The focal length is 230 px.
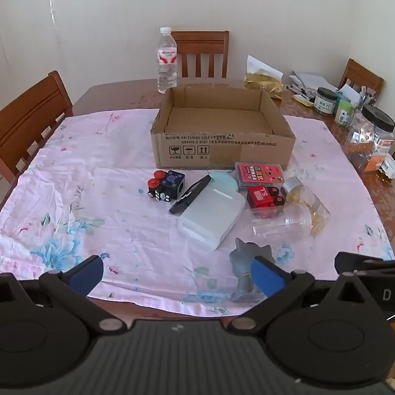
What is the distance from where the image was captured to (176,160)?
39.5 centimetres

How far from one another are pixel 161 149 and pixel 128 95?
0.421 m

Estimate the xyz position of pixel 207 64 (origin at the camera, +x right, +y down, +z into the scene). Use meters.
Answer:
(0.080, -0.839, 1.251)

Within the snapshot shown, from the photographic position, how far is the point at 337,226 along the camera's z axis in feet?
1.090

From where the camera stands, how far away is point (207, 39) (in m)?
1.125

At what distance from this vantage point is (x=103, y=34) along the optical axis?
105.9cm

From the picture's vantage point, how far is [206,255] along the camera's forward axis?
0.297m

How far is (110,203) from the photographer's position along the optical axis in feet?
1.157

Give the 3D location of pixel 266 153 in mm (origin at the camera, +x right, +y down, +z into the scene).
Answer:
(122, -78, 383)

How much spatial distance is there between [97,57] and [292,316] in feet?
5.311

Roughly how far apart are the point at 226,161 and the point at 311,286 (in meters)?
0.334

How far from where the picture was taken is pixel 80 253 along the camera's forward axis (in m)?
0.287

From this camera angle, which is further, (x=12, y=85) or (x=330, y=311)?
(x=12, y=85)

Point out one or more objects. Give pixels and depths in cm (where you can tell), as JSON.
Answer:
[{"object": "pink flowered cloth", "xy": [107, 188], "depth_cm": 37.4}, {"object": "red card pack", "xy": [259, 174], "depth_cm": 37.6}, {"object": "water bottle", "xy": [166, 61]}, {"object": "white plastic box", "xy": [210, 217], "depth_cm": 29.8}, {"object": "red toy car", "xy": [264, 197], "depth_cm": 33.4}, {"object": "empty cardboard box", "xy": [222, 145], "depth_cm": 37.4}]

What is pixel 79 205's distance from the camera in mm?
345

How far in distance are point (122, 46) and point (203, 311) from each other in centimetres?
149.5

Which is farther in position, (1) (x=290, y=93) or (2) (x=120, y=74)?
(2) (x=120, y=74)
